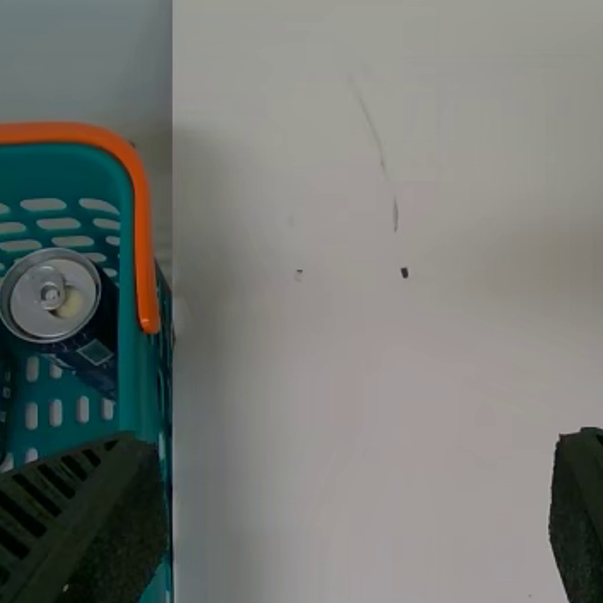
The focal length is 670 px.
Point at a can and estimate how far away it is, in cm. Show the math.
Position in the image: (55, 298)
Endpoints: (46, 358), (103, 272)
Size in pixels = sqrt((103 - 46)^2 + (358 - 272)^2) = 103 px
Real size: about 5.5 cm
Distance from the camera = focal length * real size / size in pixels = 670 * 5.5 / 103 = 35.8 cm
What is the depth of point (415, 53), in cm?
40.8
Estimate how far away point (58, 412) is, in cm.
48.8
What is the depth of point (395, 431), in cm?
34.5
